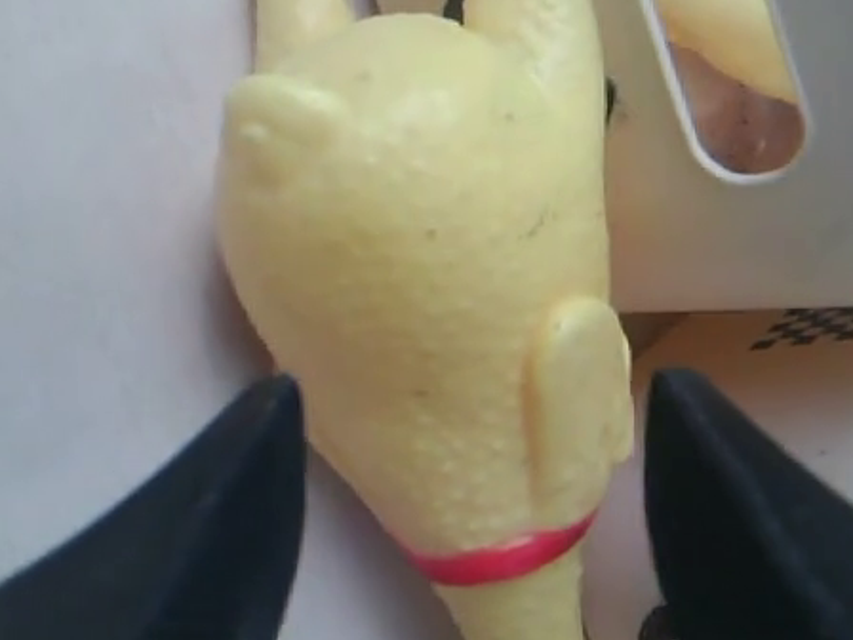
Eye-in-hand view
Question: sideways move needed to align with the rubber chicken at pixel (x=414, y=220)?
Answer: 10 millimetres to the left

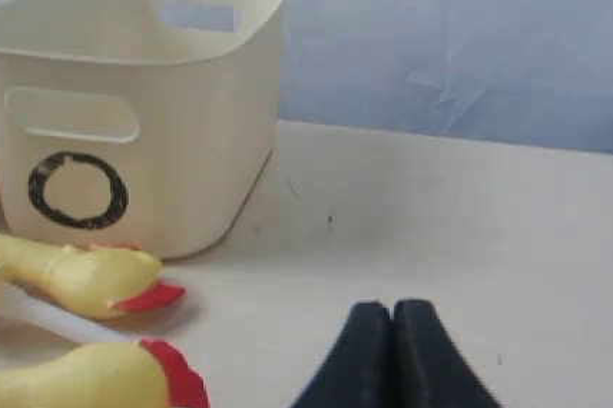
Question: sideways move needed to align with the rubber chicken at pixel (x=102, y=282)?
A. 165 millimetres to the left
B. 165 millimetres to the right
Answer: A

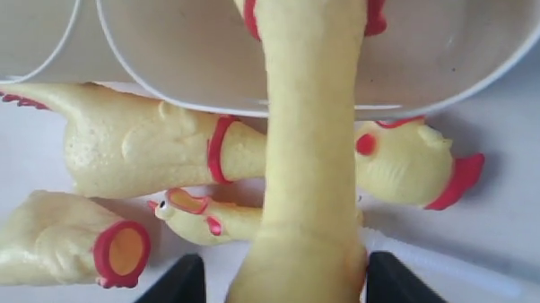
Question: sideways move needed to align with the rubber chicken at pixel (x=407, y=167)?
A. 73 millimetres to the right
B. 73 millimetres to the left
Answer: A

